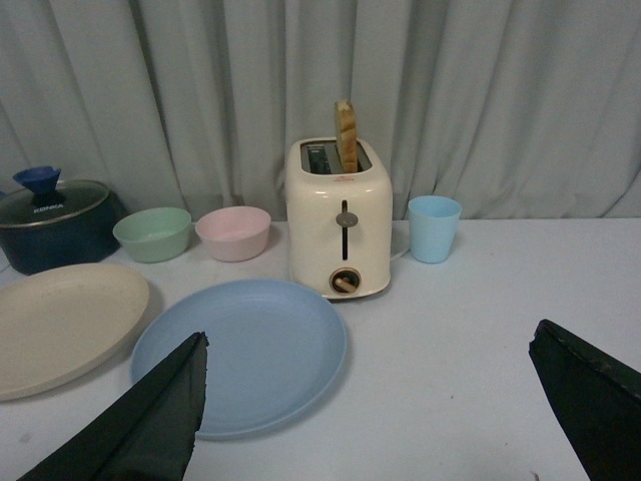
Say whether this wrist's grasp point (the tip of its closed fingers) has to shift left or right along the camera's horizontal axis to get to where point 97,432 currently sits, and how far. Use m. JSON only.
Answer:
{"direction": "left", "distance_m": 0.046}

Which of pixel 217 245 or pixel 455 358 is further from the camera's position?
pixel 217 245

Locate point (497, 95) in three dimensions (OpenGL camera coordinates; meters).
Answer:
(0.262, 0.223, -0.589)

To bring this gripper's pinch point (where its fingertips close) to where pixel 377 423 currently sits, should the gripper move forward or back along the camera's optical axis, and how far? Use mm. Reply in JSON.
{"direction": "forward", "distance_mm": 273}

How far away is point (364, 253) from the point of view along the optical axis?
48.4 cm

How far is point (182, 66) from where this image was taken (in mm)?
579

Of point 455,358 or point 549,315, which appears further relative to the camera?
point 549,315

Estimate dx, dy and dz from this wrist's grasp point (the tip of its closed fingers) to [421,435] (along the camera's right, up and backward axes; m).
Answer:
(0.084, -0.151, -0.261)

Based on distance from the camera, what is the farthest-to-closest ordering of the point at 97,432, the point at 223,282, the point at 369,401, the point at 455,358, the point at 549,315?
the point at 223,282 → the point at 549,315 → the point at 455,358 → the point at 369,401 → the point at 97,432

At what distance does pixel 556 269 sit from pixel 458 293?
17.0cm

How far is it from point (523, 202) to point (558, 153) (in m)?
0.098

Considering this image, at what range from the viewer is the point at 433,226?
564 mm

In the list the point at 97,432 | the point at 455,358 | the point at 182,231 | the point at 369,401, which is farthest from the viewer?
the point at 182,231

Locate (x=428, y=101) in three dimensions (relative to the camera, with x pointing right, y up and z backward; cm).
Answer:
(16.1, 21.6, -59.7)

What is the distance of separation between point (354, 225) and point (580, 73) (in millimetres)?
420

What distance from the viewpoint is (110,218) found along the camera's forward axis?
634mm

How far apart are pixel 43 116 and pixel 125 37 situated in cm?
20.2

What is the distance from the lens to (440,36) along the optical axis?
21.70 inches

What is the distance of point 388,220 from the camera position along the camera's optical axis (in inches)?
19.20

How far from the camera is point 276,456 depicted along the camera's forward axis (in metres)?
0.346

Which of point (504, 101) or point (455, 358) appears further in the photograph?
point (504, 101)

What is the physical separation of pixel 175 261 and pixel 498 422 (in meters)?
0.488

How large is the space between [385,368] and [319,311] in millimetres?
104

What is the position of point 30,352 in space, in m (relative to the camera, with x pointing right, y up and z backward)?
(-0.333, -0.123, -0.453)

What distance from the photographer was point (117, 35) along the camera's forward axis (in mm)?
541

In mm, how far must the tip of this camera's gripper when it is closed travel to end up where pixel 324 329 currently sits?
375

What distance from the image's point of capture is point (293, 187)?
0.471m
